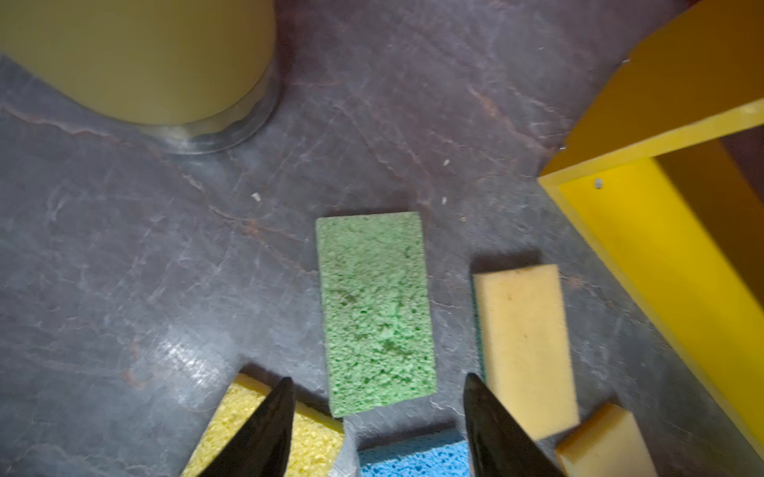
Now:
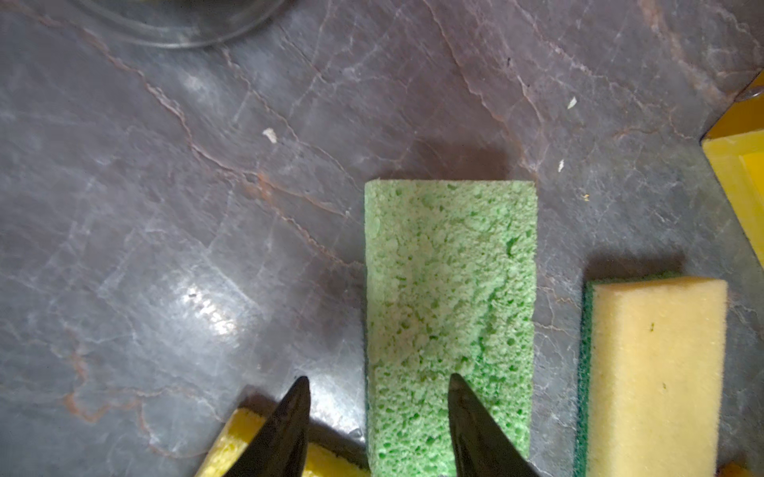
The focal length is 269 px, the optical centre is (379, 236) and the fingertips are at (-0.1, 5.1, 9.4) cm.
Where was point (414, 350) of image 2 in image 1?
[352, 320]
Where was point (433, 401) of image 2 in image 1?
[366, 353]
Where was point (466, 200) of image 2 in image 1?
[376, 225]
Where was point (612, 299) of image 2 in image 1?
[480, 281]
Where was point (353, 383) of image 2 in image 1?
[316, 352]
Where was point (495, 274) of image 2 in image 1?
[399, 268]
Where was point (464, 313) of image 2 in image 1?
[382, 294]
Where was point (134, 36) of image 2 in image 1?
[176, 150]
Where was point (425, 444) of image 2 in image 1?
[364, 383]
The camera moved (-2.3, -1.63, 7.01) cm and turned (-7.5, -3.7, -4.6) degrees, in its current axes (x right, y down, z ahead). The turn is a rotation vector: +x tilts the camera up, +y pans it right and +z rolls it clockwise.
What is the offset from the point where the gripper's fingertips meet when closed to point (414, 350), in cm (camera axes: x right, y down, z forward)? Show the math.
Match in image 1: (352, 320)
Lens distortion: small
With the camera's turn undone = (352, 320) rotated by (7.5, 3.7, 4.6) degrees = (365, 281)
Parallax in y = 281 − 350 = -69 px
Pixels from centre = 281 − 236 = 45 px
Depth = (focal length × move down − pixels from centre × move ahead) ÷ parallax = (269 × (-1.63) − 45 × 7.01) ÷ (-69) = (-438.47 − 315.45) ÷ (-69) = -753.92 ÷ (-69) = 10.9 cm
Right of the camera ≈ 1.5 cm
Down from the camera ≈ 4.3 cm
Offset = (right, down, depth) − fingertips = (1.5, 4.3, 10.9) − (-0.1, 5.1, 9.4) = (1.6, -0.8, 1.5) cm
Would the fingertips close on that exact spot? no
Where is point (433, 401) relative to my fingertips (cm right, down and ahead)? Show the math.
Match in image 1: (366, 353)
Lens distortion: small
With the camera's turn undone = (366, 353) rotated by (7.5, 3.7, 4.6) degrees = (376, 312)
Parallax in y = 312 − 401 = -89 px
Pixels from centre = 312 − 236 = 76 px
Depth = (focal length × move down − pixels from centre × move ahead) ÷ parallax = (269 × (-1.63) − 76 × 7.01) ÷ (-89) = (-438.47 − 532.76) ÷ (-89) = -971.23 ÷ (-89) = 10.9 cm
Right of the camera ≈ 2.2 cm
Down from the camera ≈ 6.3 cm
Offset = (right, down, depth) − fingertips = (2.2, 6.3, 10.9) − (-0.1, 5.1, 9.4) = (2.3, 1.2, 1.5) cm
Would the fingertips close on that exact spot? maybe
